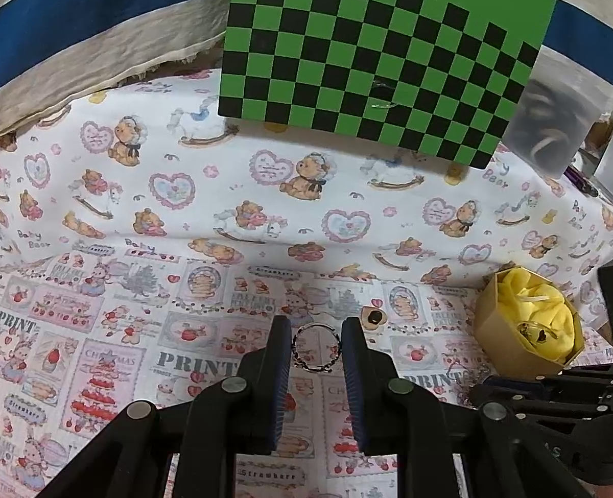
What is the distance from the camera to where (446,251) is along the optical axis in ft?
0.85

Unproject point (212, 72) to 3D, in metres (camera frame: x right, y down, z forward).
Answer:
(-0.078, -0.144, 0.219)

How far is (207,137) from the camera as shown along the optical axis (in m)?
0.18

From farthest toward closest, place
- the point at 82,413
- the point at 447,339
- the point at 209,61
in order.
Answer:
the point at 447,339, the point at 209,61, the point at 82,413

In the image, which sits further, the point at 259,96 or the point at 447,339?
the point at 447,339

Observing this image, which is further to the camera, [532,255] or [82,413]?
[532,255]

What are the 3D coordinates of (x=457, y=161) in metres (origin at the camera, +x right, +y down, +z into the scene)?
(0.096, -0.056, 0.178)

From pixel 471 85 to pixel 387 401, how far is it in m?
0.16

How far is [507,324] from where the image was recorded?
21.9 cm

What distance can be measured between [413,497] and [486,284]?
30.7 centimetres

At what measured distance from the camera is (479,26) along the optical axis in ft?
0.38

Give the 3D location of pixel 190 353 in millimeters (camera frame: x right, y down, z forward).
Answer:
(-79, 71, 195)

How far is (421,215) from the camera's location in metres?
0.23

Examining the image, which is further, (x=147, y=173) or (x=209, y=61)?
(x=209, y=61)

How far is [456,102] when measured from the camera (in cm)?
15.0

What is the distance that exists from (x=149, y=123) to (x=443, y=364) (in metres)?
0.28

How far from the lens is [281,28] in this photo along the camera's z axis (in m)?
0.12

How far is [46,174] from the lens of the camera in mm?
186

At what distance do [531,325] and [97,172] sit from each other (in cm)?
41.3

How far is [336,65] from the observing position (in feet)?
0.46

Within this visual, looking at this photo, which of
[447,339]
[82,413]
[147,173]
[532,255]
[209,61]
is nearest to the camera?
[82,413]

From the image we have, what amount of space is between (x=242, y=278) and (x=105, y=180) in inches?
5.45

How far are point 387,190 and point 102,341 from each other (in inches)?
9.20
